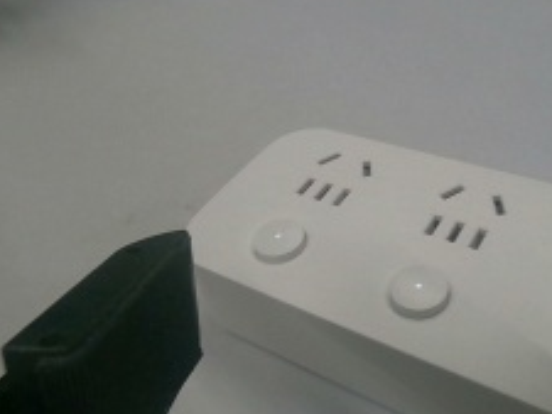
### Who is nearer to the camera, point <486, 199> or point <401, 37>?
point <486, 199>

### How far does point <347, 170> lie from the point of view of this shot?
164 millimeters

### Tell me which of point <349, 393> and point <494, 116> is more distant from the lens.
point <494, 116>

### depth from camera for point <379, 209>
148 millimeters

